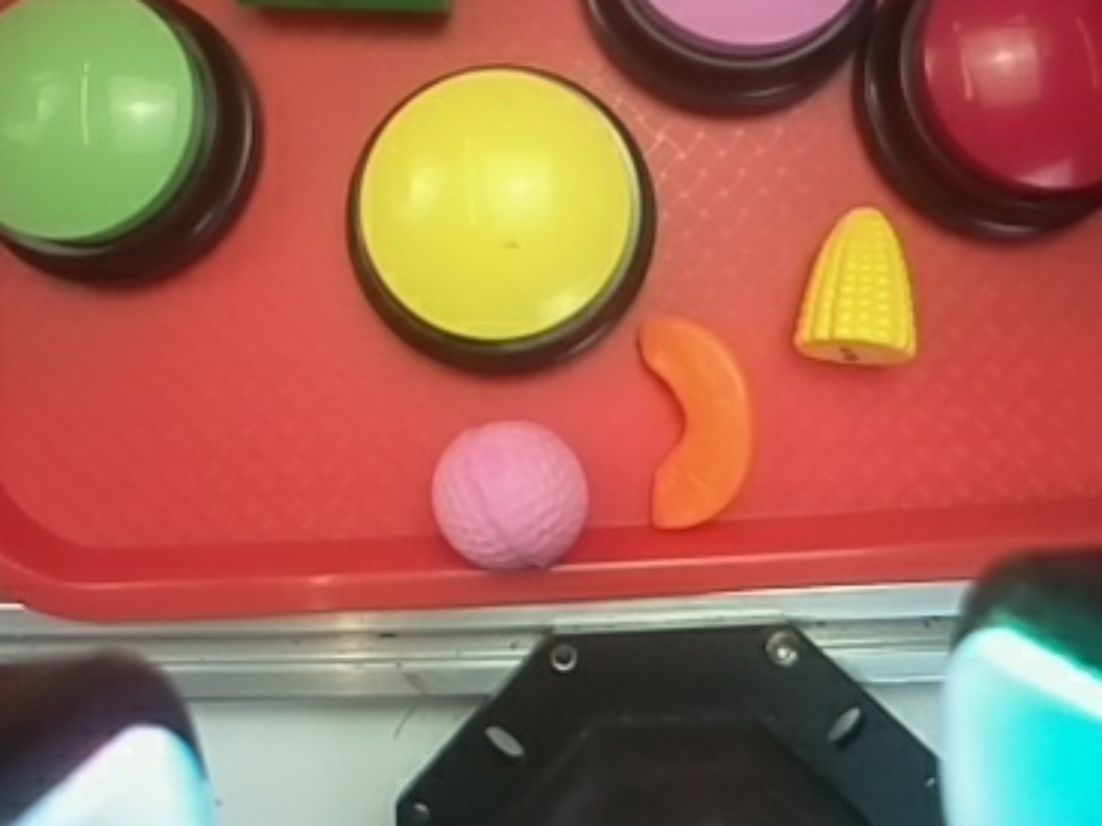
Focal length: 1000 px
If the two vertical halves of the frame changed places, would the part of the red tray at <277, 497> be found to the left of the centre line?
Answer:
no
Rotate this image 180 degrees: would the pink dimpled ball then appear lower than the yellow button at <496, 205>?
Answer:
no
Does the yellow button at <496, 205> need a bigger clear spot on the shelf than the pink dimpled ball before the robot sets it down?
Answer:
yes
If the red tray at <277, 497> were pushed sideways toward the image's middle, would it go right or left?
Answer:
right
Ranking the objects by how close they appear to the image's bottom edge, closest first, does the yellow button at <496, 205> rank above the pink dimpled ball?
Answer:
no
